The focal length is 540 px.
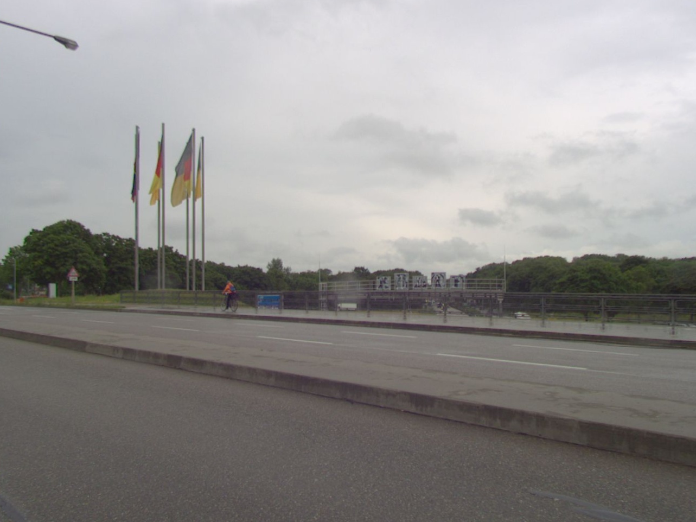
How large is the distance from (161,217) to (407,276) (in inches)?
1125

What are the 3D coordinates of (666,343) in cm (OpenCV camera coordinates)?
(864, 216, 1480)

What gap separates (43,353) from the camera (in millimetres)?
11284

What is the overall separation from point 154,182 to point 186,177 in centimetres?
384

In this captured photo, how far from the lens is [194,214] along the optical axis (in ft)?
207

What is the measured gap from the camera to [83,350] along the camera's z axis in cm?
1105

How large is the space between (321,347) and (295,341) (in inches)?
73.6

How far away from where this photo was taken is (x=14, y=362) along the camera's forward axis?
9.95 m

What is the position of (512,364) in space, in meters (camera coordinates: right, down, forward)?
(3.01, 1.85, 9.94)

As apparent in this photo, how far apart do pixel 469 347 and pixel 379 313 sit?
13437 mm

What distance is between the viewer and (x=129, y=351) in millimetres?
9842

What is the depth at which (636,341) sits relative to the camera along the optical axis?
601 inches

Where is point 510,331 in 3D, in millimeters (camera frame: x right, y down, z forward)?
(5301, 2248, 17722)

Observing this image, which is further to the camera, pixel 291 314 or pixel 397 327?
pixel 291 314

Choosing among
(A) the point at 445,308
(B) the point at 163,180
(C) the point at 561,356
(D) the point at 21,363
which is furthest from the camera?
(B) the point at 163,180

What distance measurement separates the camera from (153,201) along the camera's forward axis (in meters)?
68.0

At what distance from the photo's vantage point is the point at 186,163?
206 feet

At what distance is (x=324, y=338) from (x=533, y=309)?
10292 millimetres

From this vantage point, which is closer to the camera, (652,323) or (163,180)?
(652,323)

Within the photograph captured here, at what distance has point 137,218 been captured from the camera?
6180cm

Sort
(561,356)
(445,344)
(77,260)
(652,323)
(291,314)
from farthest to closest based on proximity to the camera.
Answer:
(77,260), (291,314), (652,323), (445,344), (561,356)

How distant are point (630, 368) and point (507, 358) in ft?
7.46

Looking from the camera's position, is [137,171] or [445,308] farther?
[137,171]
